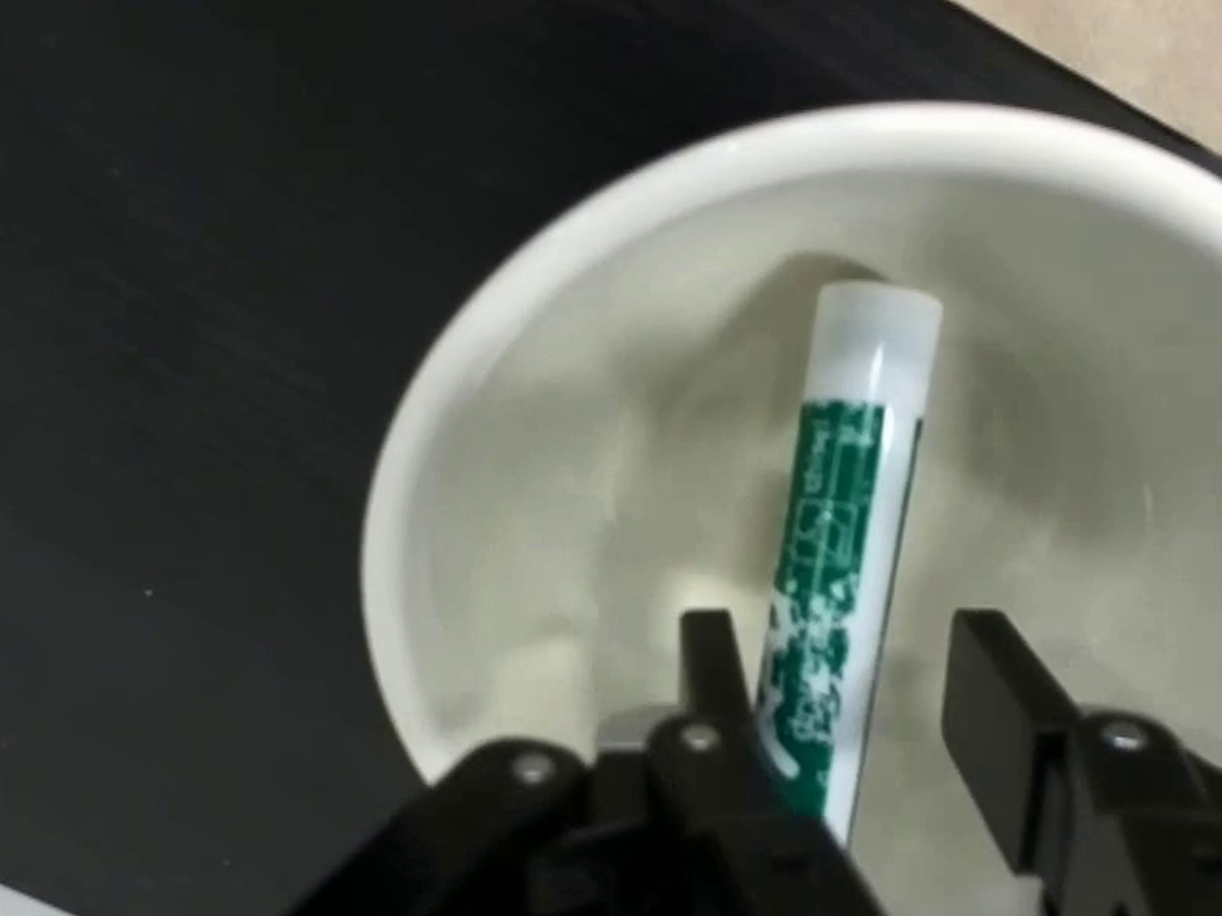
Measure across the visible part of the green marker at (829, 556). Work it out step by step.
Actual size ≈ 1.7 cm
Endpoints: (780, 548), (894, 568)
Size in the image = √((894 − 780)² + (568 − 548)²) = 116 px
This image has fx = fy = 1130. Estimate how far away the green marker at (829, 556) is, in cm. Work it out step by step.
Distance = focal length × actual size ÷ size in the image = 1130 × 1.7 ÷ 116 = 16.6 cm
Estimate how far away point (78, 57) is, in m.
0.172
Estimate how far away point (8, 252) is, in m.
0.189
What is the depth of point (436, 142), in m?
0.175
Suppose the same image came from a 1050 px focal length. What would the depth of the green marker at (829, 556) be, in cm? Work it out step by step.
Distance = focal length × actual size ÷ size in the image = 1050 × 1.7 ÷ 116 = 15.4 cm
